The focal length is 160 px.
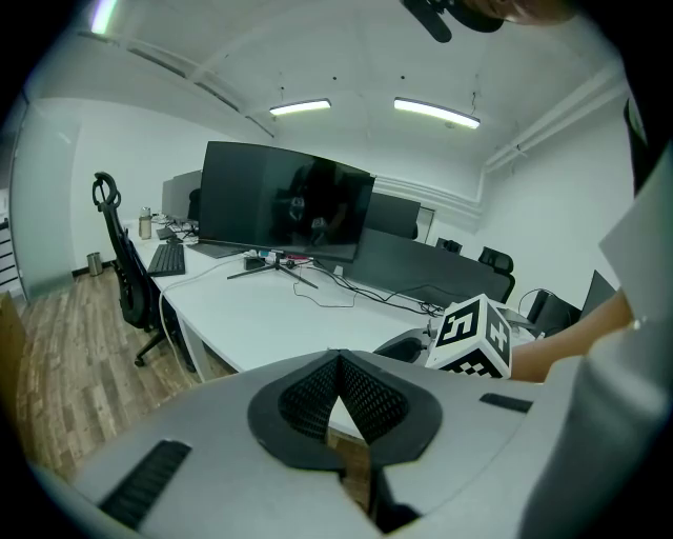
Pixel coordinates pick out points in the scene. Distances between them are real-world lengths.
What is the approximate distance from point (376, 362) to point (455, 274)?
702mm

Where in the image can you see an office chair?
[121,262]

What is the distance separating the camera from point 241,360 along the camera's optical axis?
243 mm

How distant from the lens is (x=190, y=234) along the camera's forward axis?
95.9cm

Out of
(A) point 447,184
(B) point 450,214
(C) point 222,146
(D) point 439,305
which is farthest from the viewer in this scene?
(B) point 450,214

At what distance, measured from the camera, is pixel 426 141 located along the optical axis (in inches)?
94.70

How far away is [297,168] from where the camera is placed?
0.478m

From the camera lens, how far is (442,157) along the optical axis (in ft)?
7.918

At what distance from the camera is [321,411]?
0.075 metres

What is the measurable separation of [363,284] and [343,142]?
3691 millimetres

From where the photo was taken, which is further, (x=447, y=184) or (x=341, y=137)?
(x=341, y=137)

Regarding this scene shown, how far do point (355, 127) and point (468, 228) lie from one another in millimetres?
3278

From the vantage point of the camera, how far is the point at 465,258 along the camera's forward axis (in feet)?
1.831

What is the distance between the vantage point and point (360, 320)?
1.516 ft

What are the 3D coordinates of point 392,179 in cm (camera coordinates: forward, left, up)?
(262.0, -104.8, 169.5)

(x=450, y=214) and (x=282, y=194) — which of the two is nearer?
(x=282, y=194)

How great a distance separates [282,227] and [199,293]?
34.6cm

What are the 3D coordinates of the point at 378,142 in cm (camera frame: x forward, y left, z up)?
(274.8, -87.7, 269.1)
